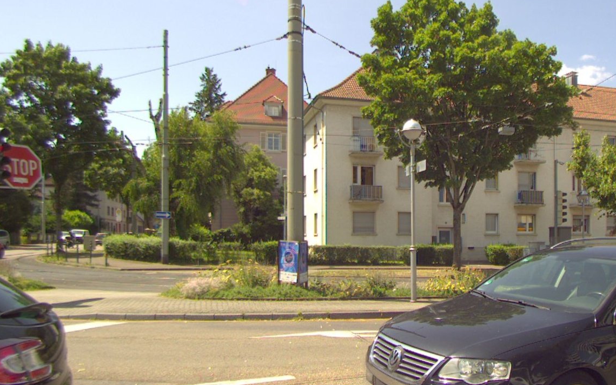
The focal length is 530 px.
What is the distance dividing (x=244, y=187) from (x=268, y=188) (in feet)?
7.79

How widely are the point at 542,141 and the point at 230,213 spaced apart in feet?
90.1

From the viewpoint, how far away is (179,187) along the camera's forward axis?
1179 inches

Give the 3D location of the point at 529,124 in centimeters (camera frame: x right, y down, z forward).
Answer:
(993, -296, 2315)

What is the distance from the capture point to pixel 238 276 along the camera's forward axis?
11.8 metres

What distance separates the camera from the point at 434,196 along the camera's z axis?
117ft

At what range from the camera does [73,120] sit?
40.4m

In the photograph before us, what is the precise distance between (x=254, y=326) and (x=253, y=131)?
42.6m

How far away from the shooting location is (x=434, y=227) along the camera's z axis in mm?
35368

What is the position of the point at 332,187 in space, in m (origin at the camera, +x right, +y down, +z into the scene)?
(1.60, -0.29, 33.65)

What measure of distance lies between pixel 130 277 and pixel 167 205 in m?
13.2

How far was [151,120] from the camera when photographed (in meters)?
31.4

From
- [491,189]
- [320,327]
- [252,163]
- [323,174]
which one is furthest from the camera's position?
[252,163]

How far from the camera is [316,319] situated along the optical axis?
30.0ft

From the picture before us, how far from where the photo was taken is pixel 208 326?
27.9 ft

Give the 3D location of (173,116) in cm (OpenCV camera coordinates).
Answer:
(-738, -400, 3135)

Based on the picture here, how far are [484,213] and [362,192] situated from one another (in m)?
9.40

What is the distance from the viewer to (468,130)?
2327 cm

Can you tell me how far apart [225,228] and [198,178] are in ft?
51.8

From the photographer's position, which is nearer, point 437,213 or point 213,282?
point 213,282

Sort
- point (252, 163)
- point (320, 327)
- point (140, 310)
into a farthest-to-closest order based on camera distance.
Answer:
point (252, 163) → point (140, 310) → point (320, 327)

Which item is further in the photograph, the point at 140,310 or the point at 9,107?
the point at 9,107

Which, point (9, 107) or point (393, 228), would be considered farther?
point (9, 107)
